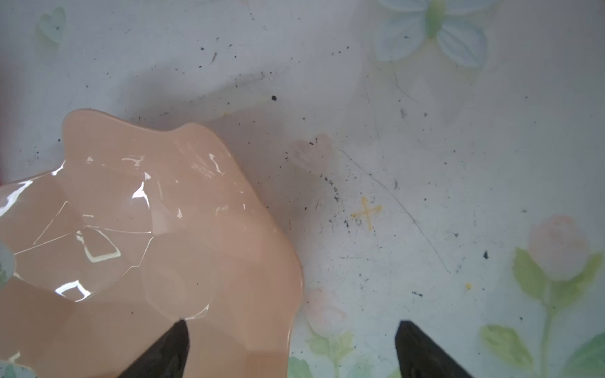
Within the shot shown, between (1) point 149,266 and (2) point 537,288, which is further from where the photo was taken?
(1) point 149,266

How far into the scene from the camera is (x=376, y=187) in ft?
0.646

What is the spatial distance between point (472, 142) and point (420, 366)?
0.174 m

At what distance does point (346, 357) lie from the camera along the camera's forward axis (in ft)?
0.638

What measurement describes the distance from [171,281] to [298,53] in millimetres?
226

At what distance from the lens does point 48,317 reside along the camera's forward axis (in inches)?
7.14

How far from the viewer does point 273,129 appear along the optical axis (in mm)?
208

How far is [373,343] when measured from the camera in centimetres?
19.3

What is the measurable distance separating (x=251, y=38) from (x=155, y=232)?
0.188 m

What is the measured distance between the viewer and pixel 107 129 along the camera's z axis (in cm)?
16.0

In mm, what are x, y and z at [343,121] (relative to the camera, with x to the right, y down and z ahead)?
(35, -52, 202)

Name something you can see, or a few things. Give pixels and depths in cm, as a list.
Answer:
- peach scalloped dish (148, 234): 21.0 cm

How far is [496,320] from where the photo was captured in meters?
0.183

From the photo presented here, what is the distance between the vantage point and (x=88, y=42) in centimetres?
23.2

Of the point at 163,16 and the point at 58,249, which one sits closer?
the point at 58,249

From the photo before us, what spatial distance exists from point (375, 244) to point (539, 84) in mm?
166

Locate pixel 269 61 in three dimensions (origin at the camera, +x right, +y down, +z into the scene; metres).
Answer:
(-0.030, -0.105, 0.210)
